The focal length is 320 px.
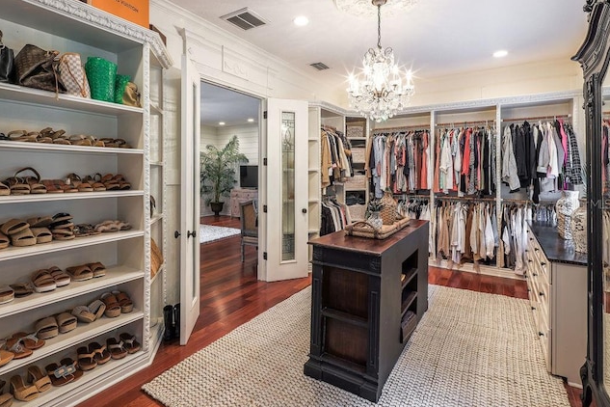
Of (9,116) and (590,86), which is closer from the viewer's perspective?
(590,86)

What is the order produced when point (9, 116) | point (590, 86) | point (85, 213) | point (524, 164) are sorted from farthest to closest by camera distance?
point (524, 164)
point (85, 213)
point (9, 116)
point (590, 86)

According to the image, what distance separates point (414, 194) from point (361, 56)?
2.18 metres

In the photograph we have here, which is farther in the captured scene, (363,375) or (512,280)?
(512,280)

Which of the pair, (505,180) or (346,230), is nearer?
(346,230)

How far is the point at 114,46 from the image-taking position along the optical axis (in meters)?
2.16

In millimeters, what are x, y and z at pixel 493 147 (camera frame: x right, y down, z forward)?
(2463, -734, 4134)

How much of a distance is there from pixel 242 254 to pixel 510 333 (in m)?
3.51

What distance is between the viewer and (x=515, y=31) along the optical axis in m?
3.28

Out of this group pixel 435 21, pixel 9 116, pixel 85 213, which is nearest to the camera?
pixel 9 116

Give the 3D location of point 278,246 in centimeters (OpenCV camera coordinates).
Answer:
(-33, 55, 408)

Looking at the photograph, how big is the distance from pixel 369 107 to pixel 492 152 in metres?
2.26

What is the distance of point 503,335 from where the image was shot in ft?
8.69

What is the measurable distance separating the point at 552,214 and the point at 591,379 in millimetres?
3006

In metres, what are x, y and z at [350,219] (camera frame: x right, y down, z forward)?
(0.66, 0.23, 4.62)

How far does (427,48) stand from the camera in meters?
3.73

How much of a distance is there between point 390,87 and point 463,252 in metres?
2.71

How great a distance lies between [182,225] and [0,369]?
122cm

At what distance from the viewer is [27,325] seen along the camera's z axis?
190 cm

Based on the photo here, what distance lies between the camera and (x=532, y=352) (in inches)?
93.2

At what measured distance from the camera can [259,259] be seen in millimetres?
4101

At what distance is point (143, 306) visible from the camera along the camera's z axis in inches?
87.3

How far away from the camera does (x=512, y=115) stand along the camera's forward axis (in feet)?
14.4
